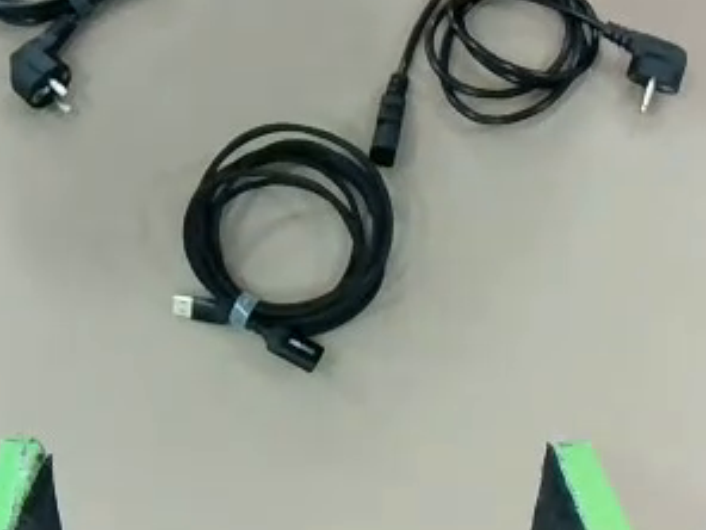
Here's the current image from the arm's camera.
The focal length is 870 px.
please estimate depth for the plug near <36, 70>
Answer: About 54.5 centimetres
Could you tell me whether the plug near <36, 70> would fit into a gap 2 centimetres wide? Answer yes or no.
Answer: No
